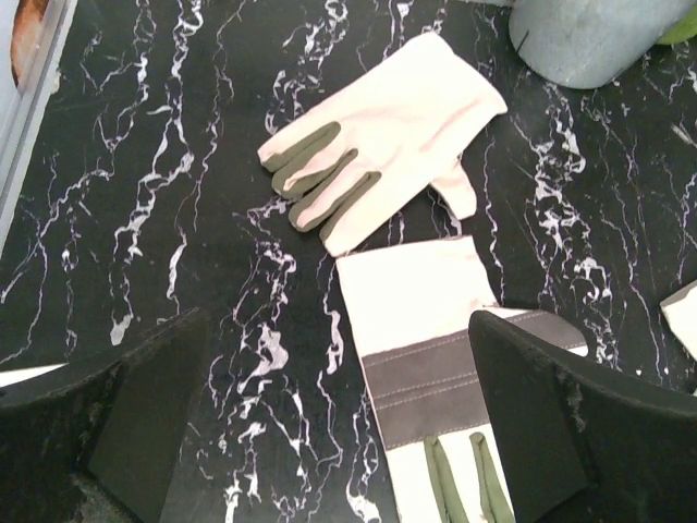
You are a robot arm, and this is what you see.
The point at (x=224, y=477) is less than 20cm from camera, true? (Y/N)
N.

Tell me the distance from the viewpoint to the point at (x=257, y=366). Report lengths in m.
0.35m.

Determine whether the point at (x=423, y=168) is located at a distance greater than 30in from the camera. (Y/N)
N.

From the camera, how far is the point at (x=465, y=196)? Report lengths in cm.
40cm.

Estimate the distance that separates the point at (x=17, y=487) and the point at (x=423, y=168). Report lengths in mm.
374mm.

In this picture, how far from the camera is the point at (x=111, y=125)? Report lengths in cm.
41cm.

